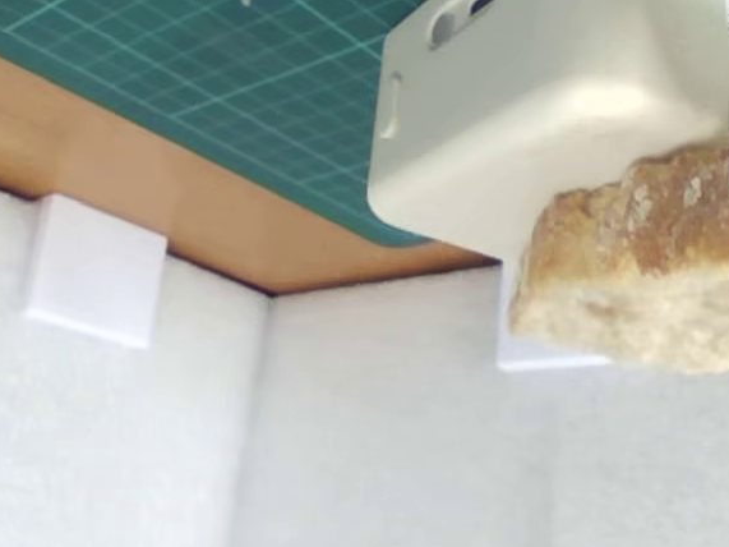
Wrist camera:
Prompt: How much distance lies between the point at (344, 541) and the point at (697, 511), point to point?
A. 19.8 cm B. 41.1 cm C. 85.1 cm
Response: A.

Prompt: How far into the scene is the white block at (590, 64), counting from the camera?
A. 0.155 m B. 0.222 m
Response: B.

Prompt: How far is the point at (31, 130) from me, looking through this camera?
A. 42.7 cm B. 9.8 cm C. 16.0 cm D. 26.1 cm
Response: A.

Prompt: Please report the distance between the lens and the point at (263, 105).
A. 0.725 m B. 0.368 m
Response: B.

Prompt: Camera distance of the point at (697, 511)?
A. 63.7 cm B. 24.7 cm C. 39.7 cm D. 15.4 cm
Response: C.

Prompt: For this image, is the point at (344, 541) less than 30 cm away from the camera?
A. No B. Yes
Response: A.

